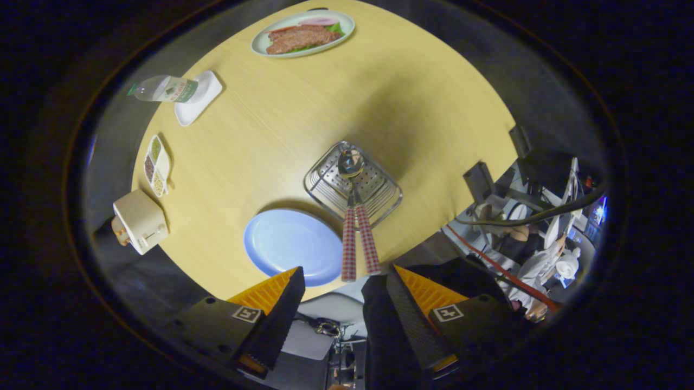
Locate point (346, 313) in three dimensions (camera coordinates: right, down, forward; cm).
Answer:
(-3.0, 84.3, 95.6)

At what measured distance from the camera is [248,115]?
24.9cm

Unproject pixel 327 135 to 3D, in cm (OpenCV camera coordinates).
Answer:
(-3.8, -12.3, 26.6)

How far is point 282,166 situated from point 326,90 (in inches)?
6.67

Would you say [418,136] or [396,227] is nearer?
[418,136]

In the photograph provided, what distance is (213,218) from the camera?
0.32 meters

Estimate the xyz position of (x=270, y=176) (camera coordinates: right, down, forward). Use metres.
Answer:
(-0.143, -0.052, 0.289)

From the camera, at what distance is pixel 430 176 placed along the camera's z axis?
28.8 cm

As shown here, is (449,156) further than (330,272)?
No

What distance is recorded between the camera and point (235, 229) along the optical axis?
1.070 feet

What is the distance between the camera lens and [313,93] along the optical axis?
0.24m

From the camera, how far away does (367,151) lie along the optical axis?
10.79 inches

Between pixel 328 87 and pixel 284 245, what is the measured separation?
34.5 centimetres

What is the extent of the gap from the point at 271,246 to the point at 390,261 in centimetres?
24.9

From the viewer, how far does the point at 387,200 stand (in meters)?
0.30

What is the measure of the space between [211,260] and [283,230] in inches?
12.10

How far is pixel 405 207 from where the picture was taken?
30.8cm

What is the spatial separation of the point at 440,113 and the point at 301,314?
149.9 cm

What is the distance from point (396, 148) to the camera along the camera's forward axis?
0.27 m

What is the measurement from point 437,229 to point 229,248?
0.48 metres
